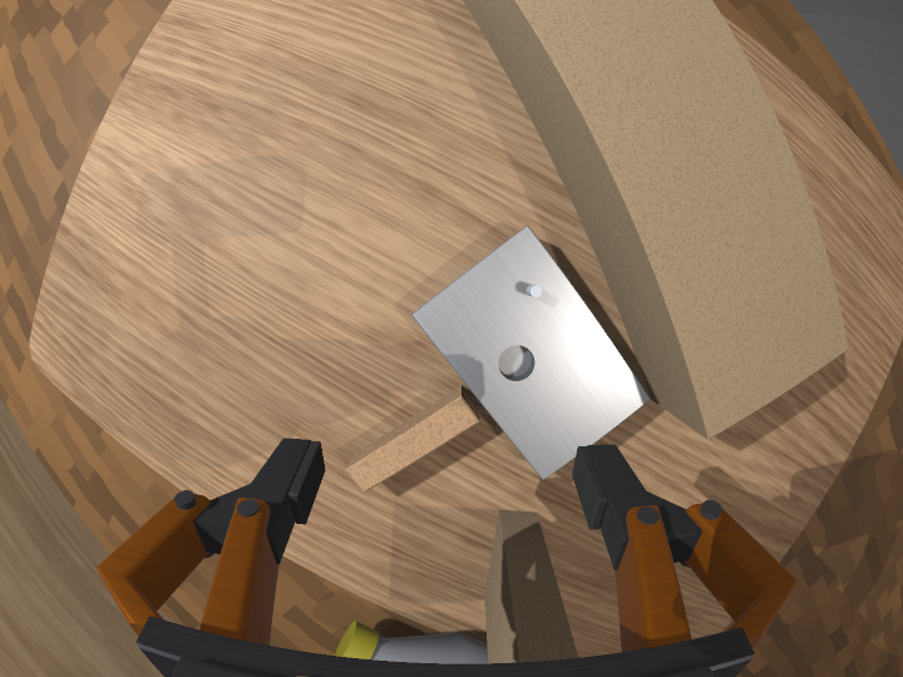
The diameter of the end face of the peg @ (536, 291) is 5 mm.
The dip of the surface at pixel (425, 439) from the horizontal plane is 0°.
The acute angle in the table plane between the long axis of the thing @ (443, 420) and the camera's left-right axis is 34°.
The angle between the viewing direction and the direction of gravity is 8°.
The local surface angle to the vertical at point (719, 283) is 90°.
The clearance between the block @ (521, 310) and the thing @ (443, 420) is 5 mm.
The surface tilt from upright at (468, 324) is 90°.
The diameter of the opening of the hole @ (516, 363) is 15 mm.
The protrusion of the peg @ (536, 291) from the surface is 11 mm.
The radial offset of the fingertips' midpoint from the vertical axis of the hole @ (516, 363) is 27 mm.
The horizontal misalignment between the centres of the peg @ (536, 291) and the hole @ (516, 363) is 30 mm.
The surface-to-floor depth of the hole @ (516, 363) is 9 mm.
